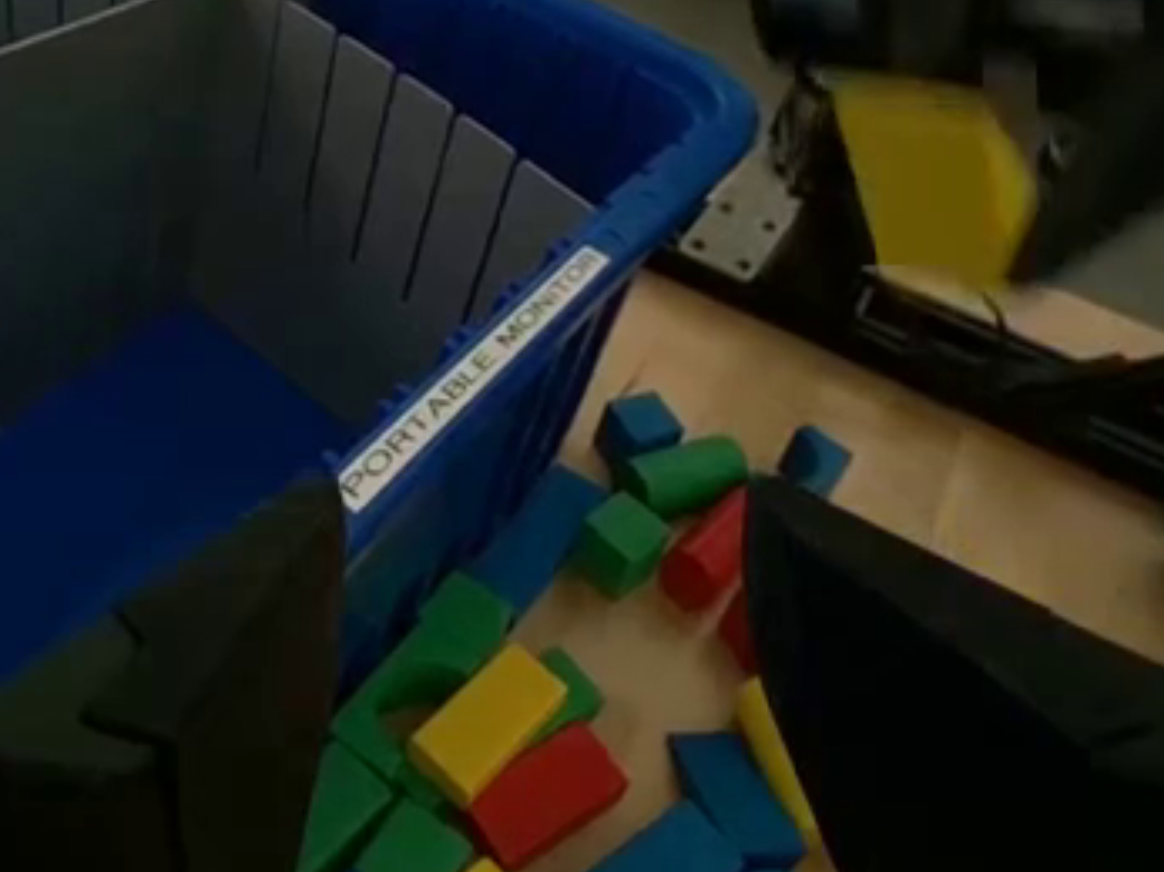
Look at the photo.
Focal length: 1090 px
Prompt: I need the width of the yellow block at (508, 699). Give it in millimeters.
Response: 30 millimeters

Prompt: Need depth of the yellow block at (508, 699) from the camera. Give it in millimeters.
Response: 406 millimeters

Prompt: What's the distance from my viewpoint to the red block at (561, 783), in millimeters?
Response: 399 millimeters

